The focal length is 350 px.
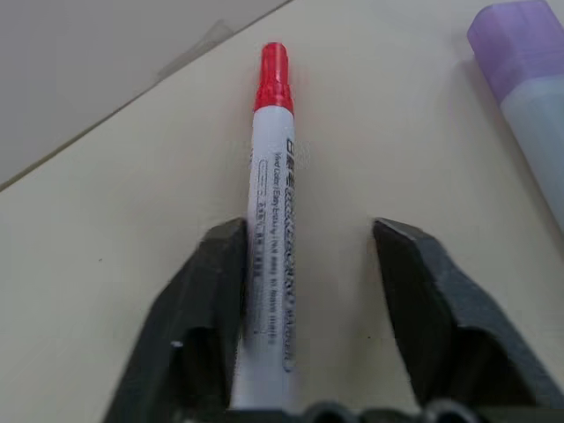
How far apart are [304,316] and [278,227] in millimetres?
25

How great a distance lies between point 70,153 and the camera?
0.122m

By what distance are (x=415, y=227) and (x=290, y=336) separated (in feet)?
0.148

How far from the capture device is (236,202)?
0.104 metres

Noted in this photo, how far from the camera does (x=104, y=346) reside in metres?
0.094

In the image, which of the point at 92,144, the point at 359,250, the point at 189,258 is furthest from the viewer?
the point at 92,144

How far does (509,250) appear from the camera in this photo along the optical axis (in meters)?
0.097

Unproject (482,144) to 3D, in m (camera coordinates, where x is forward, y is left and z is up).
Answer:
(0.112, -0.065, 0.022)

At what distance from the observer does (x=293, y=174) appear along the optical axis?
10.8cm

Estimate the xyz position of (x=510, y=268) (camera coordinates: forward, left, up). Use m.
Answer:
(0.095, -0.063, -0.015)

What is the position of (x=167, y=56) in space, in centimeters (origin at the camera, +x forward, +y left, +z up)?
(13.6, 4.5, 6.2)

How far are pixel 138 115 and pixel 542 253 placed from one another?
0.449ft

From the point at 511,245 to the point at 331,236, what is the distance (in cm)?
5.1

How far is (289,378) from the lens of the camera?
83 millimetres

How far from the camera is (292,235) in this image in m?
0.099

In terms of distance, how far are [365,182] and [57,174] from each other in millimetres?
104

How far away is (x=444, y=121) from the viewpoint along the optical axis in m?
0.116

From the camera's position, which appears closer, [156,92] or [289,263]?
[289,263]

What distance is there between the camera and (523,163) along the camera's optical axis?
10.8 cm

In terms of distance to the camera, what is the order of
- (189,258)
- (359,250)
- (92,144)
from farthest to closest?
(92,144)
(359,250)
(189,258)

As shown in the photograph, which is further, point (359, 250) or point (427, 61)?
point (427, 61)

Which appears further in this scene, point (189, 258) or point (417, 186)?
point (417, 186)

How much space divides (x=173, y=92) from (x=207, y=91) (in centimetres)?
1.3
